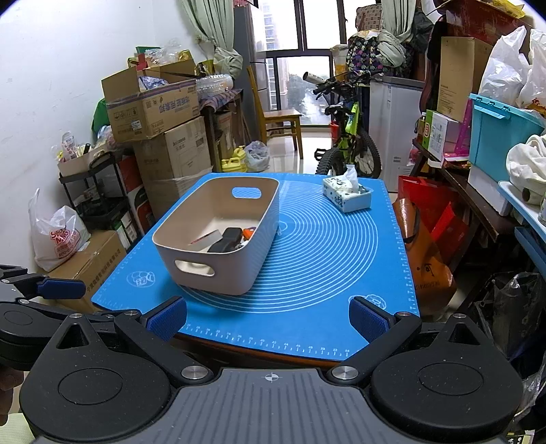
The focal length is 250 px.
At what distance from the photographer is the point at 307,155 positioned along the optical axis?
8.135 feet

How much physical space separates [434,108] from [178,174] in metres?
1.447

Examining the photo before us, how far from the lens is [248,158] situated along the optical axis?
2.052m

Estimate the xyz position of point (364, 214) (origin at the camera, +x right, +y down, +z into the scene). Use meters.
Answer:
(0.256, -0.072, 0.670)

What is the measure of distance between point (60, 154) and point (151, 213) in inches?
27.22

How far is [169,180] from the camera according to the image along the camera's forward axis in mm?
1255

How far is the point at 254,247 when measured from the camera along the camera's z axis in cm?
44.5

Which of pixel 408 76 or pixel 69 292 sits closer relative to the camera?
pixel 69 292

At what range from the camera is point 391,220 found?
0.639 meters

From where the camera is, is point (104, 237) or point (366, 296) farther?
point (104, 237)

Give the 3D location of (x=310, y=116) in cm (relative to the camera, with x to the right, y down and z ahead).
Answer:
(53.1, -169.4, 319.4)

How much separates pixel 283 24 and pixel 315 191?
9.968 feet

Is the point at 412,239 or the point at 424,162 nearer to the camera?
the point at 412,239

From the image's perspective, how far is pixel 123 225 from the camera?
1261mm

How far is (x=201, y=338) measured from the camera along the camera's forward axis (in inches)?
15.92

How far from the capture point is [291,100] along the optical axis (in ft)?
10.106

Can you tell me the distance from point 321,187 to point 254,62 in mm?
2133

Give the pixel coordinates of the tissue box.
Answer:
(346, 195)
